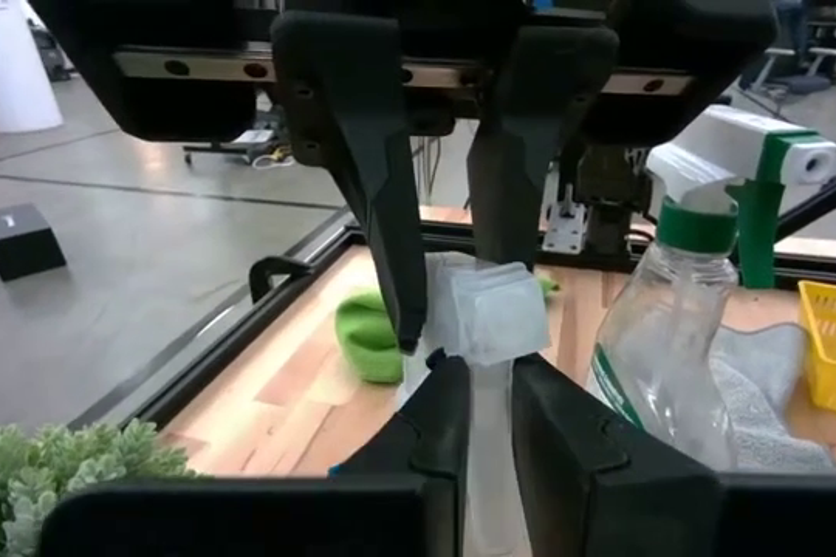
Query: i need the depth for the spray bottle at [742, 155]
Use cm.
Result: 17.2 cm
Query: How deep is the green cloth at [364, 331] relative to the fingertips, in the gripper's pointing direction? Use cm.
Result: 33.8 cm
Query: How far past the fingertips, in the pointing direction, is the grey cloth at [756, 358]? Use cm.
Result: 31.3 cm
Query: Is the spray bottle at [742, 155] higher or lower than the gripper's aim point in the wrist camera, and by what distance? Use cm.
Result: Up 3.8 cm
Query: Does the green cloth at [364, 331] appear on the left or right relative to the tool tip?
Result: Left
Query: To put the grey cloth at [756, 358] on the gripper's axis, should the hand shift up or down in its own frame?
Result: Down
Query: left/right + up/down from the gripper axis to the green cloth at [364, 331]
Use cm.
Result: Left 8.6 cm, down 15.2 cm
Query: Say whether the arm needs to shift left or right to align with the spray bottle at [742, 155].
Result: Right
